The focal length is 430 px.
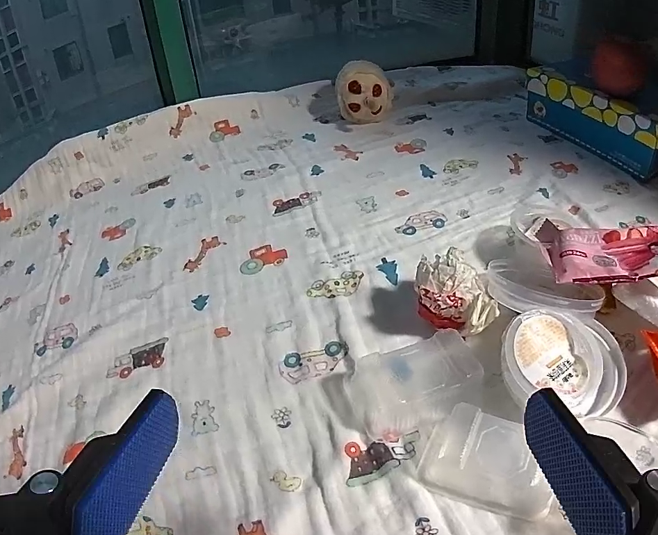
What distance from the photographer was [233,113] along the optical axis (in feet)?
1.913

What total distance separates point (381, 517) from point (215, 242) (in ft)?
0.990

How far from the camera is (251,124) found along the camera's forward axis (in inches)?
23.30

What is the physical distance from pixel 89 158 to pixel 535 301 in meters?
0.577

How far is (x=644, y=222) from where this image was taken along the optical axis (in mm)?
373

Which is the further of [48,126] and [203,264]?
[48,126]

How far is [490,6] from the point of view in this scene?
678 millimetres

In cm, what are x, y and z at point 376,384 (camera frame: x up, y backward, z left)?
(-7.6, -27.1, -3.0)

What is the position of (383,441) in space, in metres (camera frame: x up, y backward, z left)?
(-0.108, -0.249, -0.033)

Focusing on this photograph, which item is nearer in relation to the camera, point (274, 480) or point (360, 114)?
point (274, 480)

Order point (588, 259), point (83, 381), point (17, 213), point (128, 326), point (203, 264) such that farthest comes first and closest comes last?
1. point (17, 213)
2. point (203, 264)
3. point (128, 326)
4. point (83, 381)
5. point (588, 259)

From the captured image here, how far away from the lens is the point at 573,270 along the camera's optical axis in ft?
0.861

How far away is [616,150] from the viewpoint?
1.453ft

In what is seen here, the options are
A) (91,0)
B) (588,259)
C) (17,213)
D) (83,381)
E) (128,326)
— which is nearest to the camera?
(588,259)

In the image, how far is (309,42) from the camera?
24.41 inches

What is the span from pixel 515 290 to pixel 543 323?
3.0cm

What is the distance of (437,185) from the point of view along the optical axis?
1.494 feet

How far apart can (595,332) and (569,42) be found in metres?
0.898

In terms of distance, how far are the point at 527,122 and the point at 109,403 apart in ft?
2.059

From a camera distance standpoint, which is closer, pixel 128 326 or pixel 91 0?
pixel 128 326

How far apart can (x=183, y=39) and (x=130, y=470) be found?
1.941 feet

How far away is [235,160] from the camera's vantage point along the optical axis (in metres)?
0.542

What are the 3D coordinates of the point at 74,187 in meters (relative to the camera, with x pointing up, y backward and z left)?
(0.116, -0.532, 0.367)
